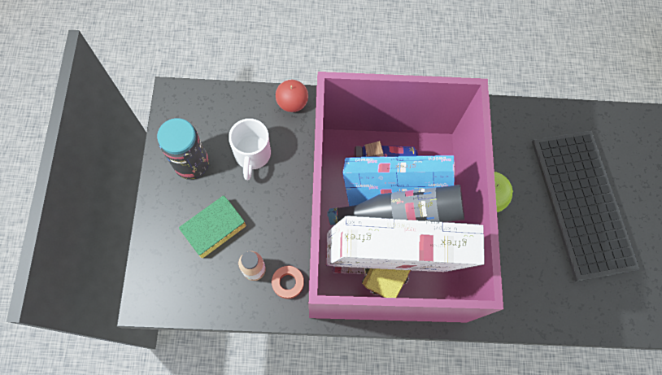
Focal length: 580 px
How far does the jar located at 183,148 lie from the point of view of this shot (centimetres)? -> The jar located at 183,148 lies at roughly 103.5 cm from the camera.
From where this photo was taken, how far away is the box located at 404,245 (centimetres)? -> The depth of the box located at 404,245 is 84.3 cm.
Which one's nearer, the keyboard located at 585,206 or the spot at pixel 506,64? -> Between the spot at pixel 506,64 and the keyboard located at 585,206, the nearer to the camera turns out to be the keyboard located at 585,206.
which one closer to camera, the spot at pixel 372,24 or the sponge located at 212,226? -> Measured from the camera, the closer of the spot at pixel 372,24 and the sponge located at 212,226 is the sponge located at 212,226.
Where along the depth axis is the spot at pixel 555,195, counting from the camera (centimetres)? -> The image puts the spot at pixel 555,195 at a depth of 117.4 cm.
